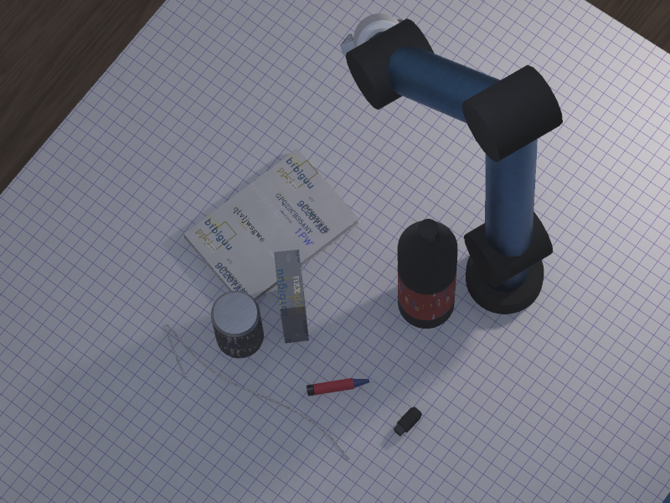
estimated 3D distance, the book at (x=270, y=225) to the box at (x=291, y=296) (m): 0.22
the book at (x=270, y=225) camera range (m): 3.55
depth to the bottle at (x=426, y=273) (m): 3.28
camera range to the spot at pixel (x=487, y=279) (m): 3.40
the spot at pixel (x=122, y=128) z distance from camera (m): 3.63
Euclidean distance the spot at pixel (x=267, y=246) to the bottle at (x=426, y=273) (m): 0.35
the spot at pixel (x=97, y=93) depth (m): 3.66
